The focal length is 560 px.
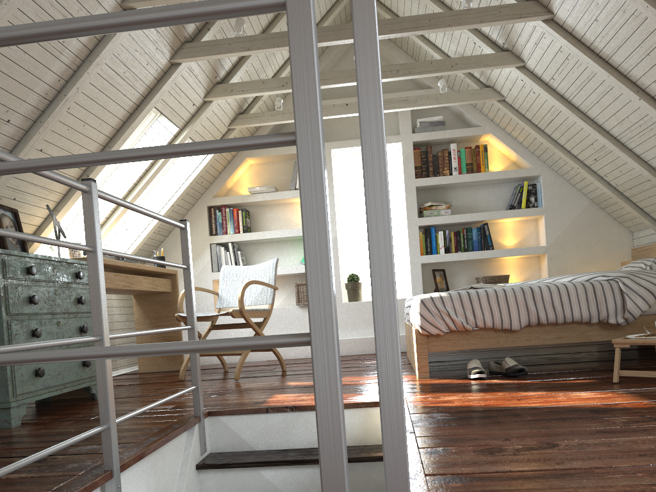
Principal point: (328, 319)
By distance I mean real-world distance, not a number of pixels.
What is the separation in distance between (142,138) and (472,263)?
2.87 meters

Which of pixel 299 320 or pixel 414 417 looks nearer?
pixel 414 417

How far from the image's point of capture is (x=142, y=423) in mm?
2283

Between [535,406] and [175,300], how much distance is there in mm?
3192

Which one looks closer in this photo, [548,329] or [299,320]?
[548,329]

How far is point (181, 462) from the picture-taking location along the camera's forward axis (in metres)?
2.23

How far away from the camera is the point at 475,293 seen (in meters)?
2.94

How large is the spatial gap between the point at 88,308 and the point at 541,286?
7.93 feet

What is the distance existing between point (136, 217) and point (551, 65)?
10.4 ft

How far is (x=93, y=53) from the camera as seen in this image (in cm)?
266

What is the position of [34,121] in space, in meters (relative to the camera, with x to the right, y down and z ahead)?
(-1.41, -0.95, 2.70)

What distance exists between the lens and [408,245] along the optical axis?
482 cm

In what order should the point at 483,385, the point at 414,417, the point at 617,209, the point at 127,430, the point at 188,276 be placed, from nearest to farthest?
the point at 414,417
the point at 127,430
the point at 188,276
the point at 483,385
the point at 617,209

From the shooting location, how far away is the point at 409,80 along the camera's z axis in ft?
16.3

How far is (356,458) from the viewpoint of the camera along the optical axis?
2.23 metres

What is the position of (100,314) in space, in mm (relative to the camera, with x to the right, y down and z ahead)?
(-640, -12, 1583)

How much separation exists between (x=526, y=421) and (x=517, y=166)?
3.64 m

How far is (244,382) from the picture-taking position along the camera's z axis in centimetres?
345

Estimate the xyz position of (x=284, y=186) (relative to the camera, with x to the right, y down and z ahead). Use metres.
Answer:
(-0.39, -1.20, 5.09)

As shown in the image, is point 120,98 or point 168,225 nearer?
point 120,98

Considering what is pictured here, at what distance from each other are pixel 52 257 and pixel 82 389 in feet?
2.84

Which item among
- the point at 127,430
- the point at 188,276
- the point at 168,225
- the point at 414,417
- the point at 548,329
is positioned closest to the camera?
the point at 414,417

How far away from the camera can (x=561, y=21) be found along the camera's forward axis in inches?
118
